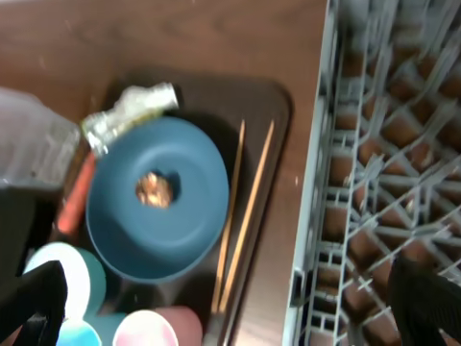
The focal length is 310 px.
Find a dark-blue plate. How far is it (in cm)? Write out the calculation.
Position in the image: (152, 241)
Endpoints: (108, 264), (208, 138)
Apparent size = sqrt((208 - 108)**2 + (264 - 138)**2) = 161 px
Real size ~ 20.0 cm
Depth = focal length * real size / apparent size = 310 * 20.0 / 161 = 38.5 cm
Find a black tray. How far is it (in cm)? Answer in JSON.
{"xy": [223, 100], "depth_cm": 43.8}
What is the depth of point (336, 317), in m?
0.32
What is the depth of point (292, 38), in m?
0.43
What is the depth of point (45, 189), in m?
0.51
